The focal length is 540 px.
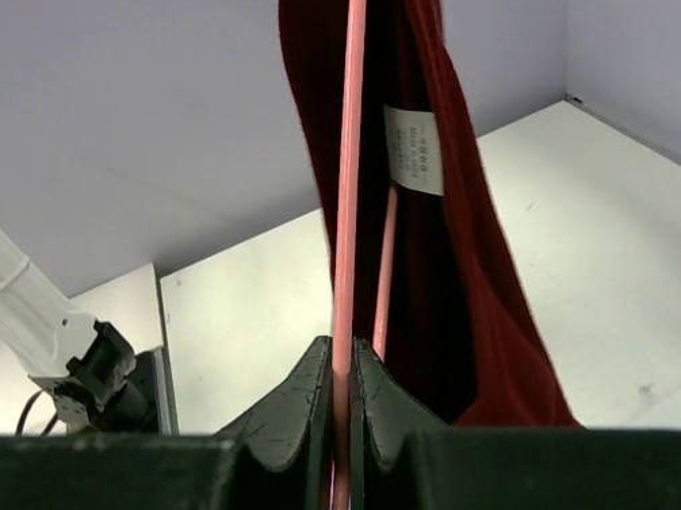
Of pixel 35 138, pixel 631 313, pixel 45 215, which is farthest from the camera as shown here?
pixel 45 215

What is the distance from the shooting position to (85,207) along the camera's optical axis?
0.740 m

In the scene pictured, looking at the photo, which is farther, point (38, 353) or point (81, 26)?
point (81, 26)

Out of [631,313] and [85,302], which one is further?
[85,302]

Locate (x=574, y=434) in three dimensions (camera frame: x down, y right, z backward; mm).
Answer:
(11, 15, -33)

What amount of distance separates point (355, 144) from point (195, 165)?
0.677m

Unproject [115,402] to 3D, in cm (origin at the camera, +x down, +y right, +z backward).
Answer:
(15.5, -23.6, -55.2)

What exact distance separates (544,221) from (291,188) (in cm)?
37.5

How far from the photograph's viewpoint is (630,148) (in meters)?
0.741

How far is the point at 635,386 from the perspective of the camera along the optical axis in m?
0.487

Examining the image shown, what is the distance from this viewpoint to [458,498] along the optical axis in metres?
0.033

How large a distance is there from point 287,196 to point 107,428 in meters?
0.428

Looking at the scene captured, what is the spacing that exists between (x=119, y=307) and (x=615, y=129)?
77.0 centimetres

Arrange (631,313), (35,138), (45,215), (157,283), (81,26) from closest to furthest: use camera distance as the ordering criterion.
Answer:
(631,313)
(81,26)
(35,138)
(45,215)
(157,283)

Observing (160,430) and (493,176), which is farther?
(493,176)

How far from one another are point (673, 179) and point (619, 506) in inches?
30.28

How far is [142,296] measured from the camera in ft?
2.532

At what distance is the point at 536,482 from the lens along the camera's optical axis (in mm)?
31

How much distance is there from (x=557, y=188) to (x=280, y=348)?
1.387 feet

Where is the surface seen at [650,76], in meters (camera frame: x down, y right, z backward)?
(-0.239, 0.414, -0.714)

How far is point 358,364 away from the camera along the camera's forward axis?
0.386 ft

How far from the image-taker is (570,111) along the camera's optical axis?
844 millimetres

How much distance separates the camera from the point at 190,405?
1.993 feet
